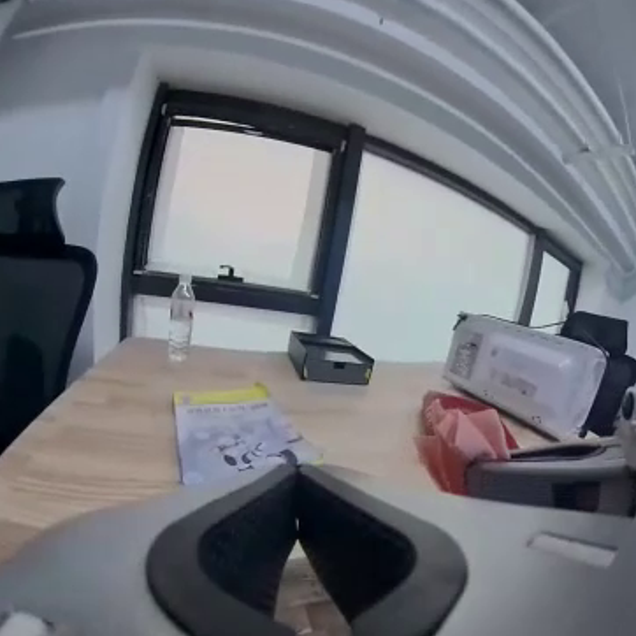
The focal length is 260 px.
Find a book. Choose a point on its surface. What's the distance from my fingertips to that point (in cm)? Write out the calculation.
Where the fingertips would meet: at (312, 458), depth: about 11.0 cm
Book: at (229, 427), depth: about 41.0 cm
Ahead = object depth - fingertip depth = 41.0 - 11.0 = 30.0 cm
Right of the fingertips: about -11.3 cm
Down from the fingertips: about 9.4 cm
Distance = sqrt(ahead^2 + right^2 + down^2) = sqrt(30.0^2 + (-11.3)^2 + 9.4^2) = 33.4 cm
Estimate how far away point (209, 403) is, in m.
0.47
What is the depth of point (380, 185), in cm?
126.0
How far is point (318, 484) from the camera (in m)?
0.09
